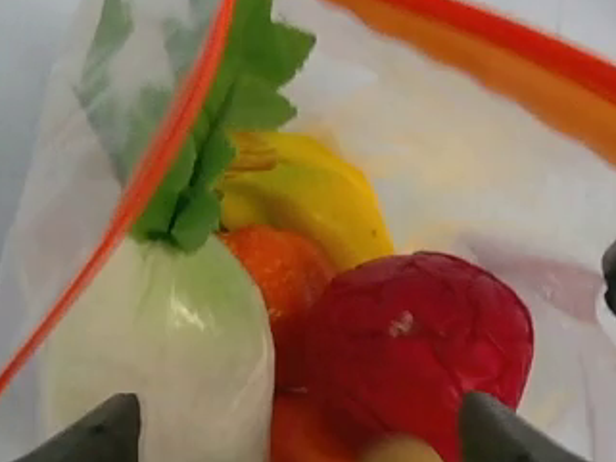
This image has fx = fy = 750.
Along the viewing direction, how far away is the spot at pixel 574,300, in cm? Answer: 37.5
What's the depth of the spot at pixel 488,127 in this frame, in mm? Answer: 376
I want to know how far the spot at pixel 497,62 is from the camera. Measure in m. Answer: 0.120
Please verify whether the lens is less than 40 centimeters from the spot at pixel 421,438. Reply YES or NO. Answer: YES.
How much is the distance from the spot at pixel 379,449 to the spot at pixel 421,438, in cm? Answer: 1.2
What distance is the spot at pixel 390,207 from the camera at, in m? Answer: 0.357
